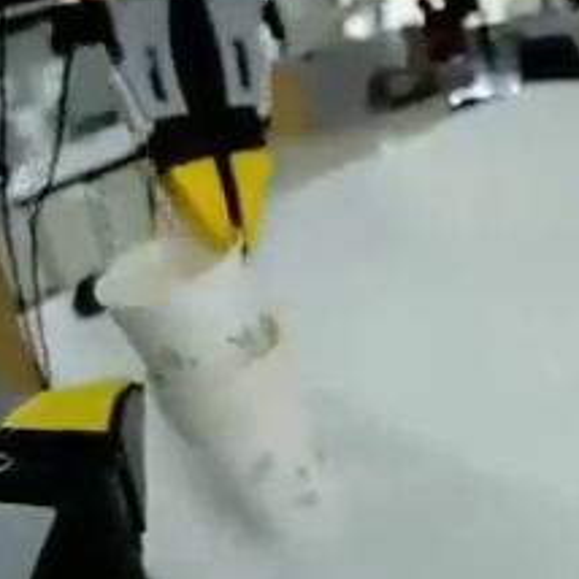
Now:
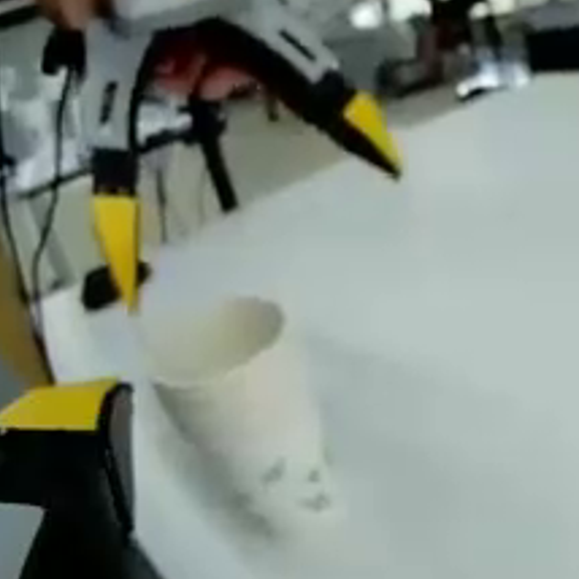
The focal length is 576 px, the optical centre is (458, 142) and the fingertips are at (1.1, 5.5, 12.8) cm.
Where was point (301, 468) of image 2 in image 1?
[290, 465]
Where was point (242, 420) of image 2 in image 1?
[230, 414]
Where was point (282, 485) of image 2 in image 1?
[272, 482]
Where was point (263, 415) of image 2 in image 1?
[252, 409]
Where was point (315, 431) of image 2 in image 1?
[305, 428]
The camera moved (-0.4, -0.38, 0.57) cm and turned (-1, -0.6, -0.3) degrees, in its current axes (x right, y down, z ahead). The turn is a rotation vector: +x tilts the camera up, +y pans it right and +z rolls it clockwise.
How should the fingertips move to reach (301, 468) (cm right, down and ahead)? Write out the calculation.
Same point in image 1: (290, 465)
Lens distortion: significant, but it mostly cancels in the depth
With the camera's turn undone = (290, 465) rotated by (1, 0.6, 0.3) degrees = (296, 450)
Shift in y = 450 − 468 = -18 px
Pixels from centre = 450 − 142 = 308 px
Depth = (focal length × move down − pixels from centre × move ahead) ÷ shift = (576 × (-0.38) − 308 × 0.57) ÷ (-18) = (-218.88 − 175.56) ÷ (-18) = -394.44 ÷ (-18) = 21.9 cm
Right of the camera ≈ -7.0 cm
Down from the camera ≈ 14.5 cm
Offset = (right, down, depth) − fingertips = (-7.0, 14.5, 21.9) − (1.1, 5.5, 12.8) = (-8.1, 9.0, 9.1) cm
If I closed now, would that point be between the fingertips? no
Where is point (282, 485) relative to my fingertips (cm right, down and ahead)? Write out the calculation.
Same point in image 1: (272, 482)
Lens distortion: significant, but it mostly cancels in the depth
With the camera's turn undone = (272, 482) rotated by (1, 0.6, 0.3) degrees = (279, 467)
Shift in y = 467 − 485 = -18 px
Pixels from centre = 467 − 142 = 325 px
Depth = (focal length × move down − pixels from centre × move ahead) ÷ shift = (576 × (-0.38) − 325 × 0.57) ÷ (-18) = (-218.88 − 185.25) ÷ (-18) = -404.13 ÷ (-18) = 22.5 cm
Right of the camera ≈ -8.2 cm
Down from the camera ≈ 16.1 cm
Offset = (right, down, depth) − fingertips = (-8.2, 16.1, 22.5) − (1.1, 5.5, 12.8) = (-9.3, 10.6, 9.7) cm
If I closed now, would that point be between the fingertips? no
